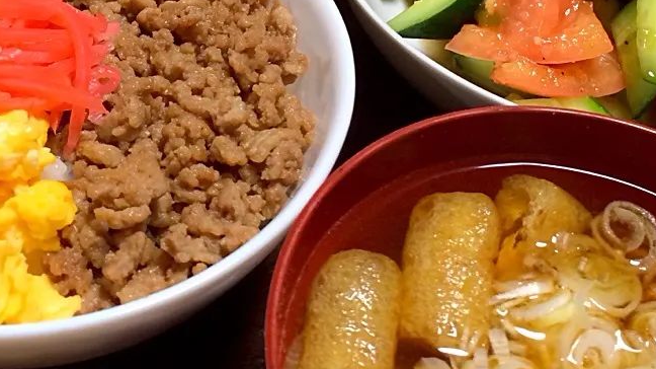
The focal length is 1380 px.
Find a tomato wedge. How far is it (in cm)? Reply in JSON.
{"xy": [536, 15], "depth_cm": 33.8}
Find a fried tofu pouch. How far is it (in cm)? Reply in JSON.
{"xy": [348, 347], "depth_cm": 26.4}
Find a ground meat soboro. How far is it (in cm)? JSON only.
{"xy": [170, 104], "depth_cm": 31.4}
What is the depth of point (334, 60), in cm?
32.1
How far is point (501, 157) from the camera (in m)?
0.286
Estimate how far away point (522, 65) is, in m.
0.333
